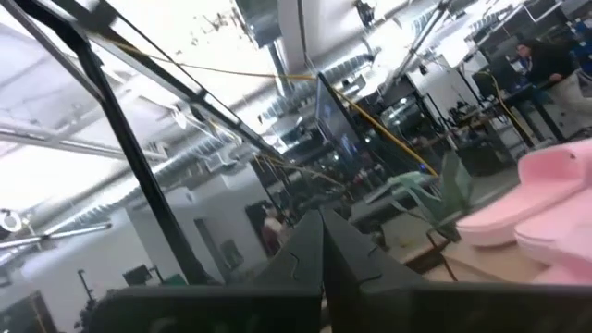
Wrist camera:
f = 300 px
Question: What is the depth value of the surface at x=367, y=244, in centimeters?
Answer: About 8.1 cm.

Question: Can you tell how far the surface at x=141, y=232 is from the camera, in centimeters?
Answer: About 463.1 cm.

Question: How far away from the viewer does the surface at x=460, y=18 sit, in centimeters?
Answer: About 398.5 cm.

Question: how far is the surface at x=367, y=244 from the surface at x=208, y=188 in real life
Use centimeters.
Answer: About 481.3 cm.

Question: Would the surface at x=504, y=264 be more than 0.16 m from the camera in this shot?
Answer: Yes.

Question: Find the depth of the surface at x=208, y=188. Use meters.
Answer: About 4.702 m.

